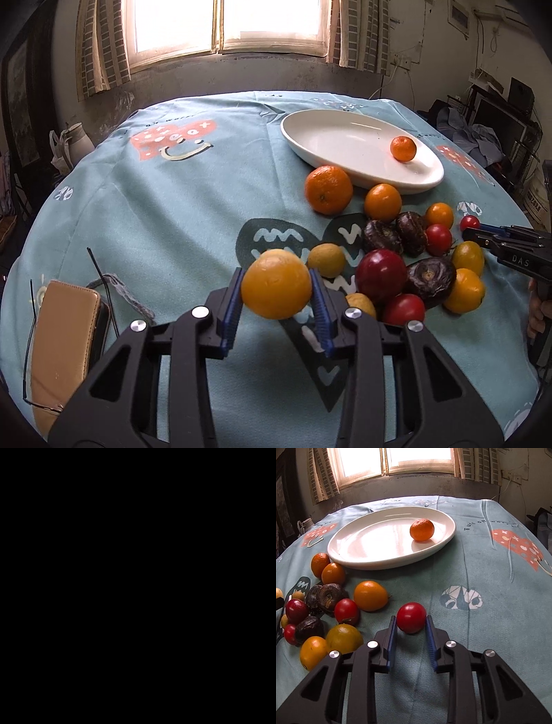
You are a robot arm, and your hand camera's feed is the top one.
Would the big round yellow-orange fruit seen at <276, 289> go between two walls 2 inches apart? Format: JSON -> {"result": true}
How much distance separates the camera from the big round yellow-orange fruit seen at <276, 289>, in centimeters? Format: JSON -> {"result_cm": 9.2}
